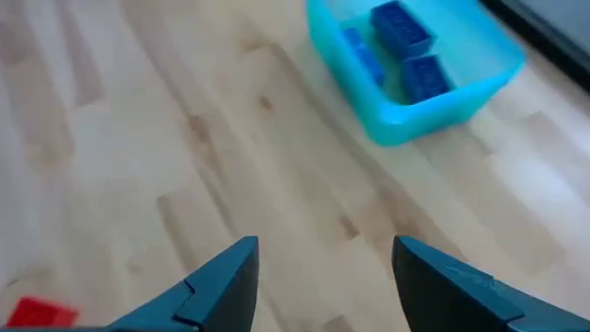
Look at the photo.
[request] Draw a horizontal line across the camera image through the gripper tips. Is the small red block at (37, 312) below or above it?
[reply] below
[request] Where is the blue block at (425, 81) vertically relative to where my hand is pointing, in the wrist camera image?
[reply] 3.9 cm up
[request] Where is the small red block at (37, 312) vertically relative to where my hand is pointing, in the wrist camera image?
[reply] 10.1 cm down
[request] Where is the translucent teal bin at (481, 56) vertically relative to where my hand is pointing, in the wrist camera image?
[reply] 6.0 cm up
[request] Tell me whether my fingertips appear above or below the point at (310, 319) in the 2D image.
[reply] above
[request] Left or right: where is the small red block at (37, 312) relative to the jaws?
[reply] left
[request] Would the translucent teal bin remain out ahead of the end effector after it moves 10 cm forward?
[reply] yes
